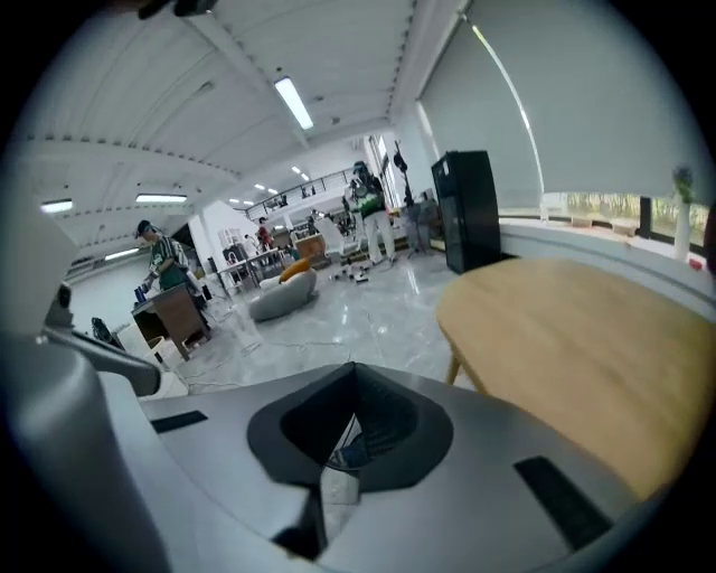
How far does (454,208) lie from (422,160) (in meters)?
1.925

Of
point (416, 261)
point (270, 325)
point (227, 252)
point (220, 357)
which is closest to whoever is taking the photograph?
point (220, 357)

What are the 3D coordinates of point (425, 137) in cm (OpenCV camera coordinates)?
(108.6, -237.4, 213.1)

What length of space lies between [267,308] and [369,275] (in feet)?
4.250

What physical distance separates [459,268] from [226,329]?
2.738 meters

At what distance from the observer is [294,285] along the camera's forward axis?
1.664 meters

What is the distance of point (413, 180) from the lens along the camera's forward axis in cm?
308.8

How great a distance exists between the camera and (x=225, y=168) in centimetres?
257.4

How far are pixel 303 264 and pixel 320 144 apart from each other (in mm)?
2982

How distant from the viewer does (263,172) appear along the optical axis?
10.223 feet

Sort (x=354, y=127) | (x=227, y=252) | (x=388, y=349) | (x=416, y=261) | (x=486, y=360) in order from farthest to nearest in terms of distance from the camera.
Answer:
(x=227, y=252)
(x=354, y=127)
(x=416, y=261)
(x=388, y=349)
(x=486, y=360)

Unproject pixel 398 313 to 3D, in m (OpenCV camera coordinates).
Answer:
(0.287, 0.224, 1.186)

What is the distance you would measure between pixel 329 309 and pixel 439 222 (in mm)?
2221

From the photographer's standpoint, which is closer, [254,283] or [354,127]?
[354,127]

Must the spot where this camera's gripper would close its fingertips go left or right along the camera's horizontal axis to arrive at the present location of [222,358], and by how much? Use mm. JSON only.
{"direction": "left", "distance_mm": 1189}

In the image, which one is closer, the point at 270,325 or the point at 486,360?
the point at 486,360

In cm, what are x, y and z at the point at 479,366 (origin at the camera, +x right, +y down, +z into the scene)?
(15.2, 10.6, 17.4)

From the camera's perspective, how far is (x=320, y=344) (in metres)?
1.093

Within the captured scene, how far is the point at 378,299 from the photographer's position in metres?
1.499

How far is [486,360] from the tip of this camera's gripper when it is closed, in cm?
19.2

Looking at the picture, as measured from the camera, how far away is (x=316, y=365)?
898 millimetres

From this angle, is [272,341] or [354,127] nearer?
[272,341]

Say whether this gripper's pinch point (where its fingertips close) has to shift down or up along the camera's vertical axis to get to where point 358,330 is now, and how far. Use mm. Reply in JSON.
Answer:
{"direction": "down", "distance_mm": 274}

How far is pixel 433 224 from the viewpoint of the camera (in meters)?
2.552

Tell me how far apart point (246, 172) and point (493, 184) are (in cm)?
459.4

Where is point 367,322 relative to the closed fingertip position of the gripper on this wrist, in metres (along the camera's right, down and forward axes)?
(0.069, 0.235, 1.087)

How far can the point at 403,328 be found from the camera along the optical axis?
40.05 inches
